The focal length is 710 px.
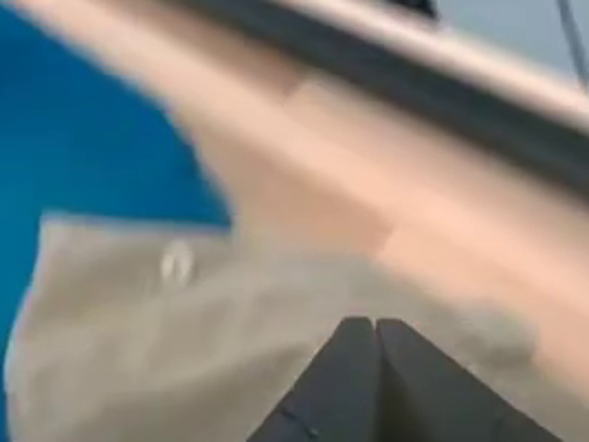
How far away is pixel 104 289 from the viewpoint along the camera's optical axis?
194 mm

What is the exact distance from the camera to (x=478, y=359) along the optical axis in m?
0.22

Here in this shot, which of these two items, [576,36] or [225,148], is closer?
[225,148]

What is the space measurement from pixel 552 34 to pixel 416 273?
1082 mm

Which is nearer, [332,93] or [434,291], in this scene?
[434,291]

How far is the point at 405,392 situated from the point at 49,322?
129mm

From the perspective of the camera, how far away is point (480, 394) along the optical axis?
0.08 m

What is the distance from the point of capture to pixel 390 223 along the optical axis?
0.27 meters

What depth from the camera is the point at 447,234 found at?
258 millimetres

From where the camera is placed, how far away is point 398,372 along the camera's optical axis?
85 millimetres

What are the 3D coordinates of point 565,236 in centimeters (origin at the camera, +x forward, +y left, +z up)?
(24.6, -9.4, -0.5)

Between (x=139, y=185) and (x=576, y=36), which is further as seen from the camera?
(x=576, y=36)

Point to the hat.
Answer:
[205, 357]

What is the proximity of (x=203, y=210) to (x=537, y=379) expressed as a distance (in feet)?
0.42

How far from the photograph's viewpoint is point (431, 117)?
27.8 centimetres

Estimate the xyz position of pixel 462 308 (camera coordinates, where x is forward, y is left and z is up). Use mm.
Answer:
(237, -56, -29)

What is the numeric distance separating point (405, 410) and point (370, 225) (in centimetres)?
19.2

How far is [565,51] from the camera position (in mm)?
1180
